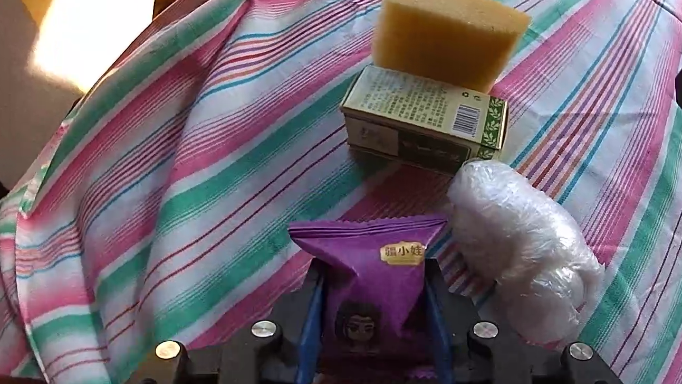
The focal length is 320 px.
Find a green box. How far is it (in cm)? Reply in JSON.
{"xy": [420, 121], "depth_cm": 13.1}
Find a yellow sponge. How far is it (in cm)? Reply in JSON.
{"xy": [443, 33], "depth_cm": 13.6}
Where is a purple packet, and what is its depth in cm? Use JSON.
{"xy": [373, 319], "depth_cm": 9.7}
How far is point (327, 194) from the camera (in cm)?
15.2
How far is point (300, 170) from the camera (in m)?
0.16
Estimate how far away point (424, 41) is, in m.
0.14
